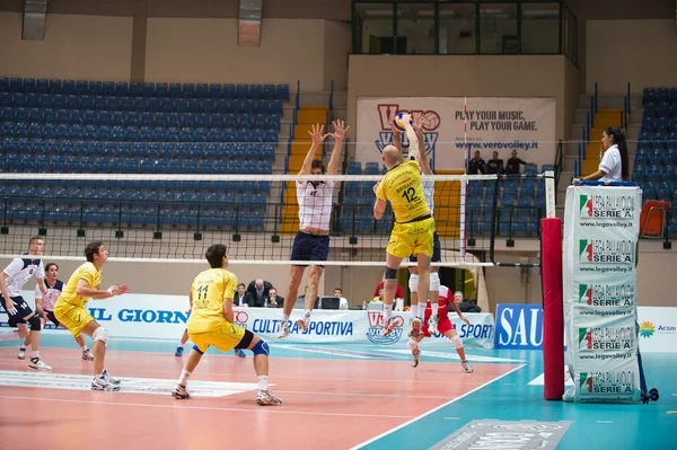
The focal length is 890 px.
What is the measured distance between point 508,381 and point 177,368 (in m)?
4.85

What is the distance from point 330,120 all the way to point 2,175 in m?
16.2

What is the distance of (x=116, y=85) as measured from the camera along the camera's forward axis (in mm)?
28516

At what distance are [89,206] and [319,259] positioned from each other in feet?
46.9

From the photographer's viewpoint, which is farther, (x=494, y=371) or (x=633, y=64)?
(x=633, y=64)

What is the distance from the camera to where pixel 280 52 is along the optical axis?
96.3 feet

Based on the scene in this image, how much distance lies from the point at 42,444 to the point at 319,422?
94.4 inches

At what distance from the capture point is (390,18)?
26234mm

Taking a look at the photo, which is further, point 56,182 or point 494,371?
point 56,182

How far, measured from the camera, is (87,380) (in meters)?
11.1

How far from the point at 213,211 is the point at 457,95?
314 inches

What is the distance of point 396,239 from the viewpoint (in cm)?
1015

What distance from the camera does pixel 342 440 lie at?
6.83 meters

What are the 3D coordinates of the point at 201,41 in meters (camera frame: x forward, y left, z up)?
(29.56, 4.55, 6.10)

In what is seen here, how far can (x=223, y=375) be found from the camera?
12195 millimetres

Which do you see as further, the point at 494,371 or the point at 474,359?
the point at 474,359

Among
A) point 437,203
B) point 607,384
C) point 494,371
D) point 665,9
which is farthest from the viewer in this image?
point 665,9

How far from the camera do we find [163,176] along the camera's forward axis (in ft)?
39.8

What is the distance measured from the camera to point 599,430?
742 centimetres

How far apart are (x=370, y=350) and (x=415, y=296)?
22.6ft

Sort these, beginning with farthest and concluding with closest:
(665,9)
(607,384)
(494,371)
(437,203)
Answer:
(665,9) → (437,203) → (494,371) → (607,384)

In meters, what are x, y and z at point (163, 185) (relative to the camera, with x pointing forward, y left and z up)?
(24.47, 4.82, 1.08)

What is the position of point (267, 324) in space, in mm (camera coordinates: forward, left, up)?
(19078, 1509, -2125)
